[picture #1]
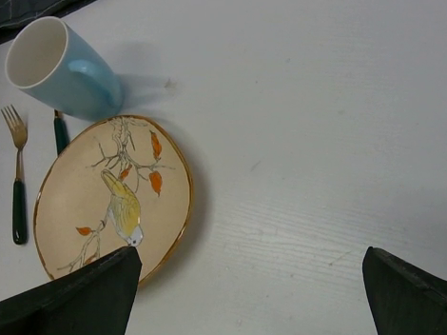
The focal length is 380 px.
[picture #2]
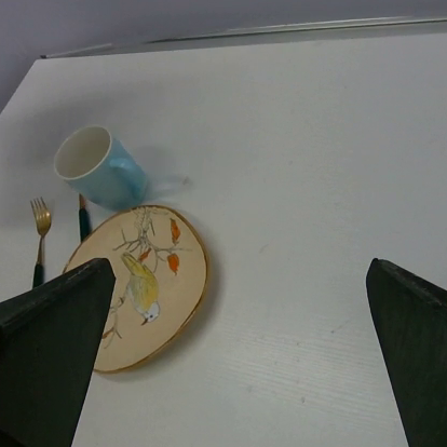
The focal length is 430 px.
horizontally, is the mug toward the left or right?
left
